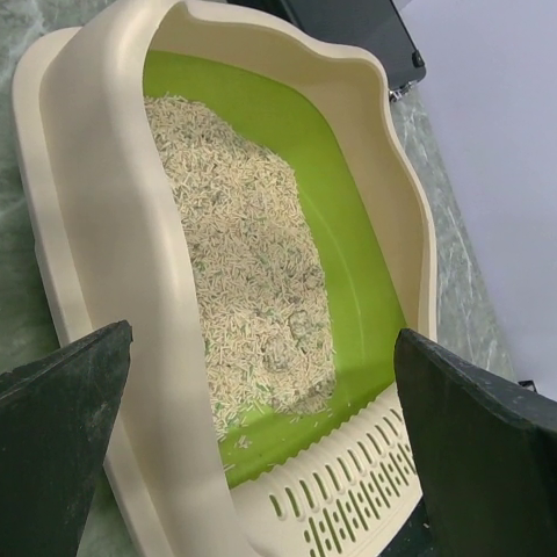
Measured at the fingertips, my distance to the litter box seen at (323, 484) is 6.6in.
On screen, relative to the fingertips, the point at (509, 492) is lower.
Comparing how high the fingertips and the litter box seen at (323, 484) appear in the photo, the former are higher.
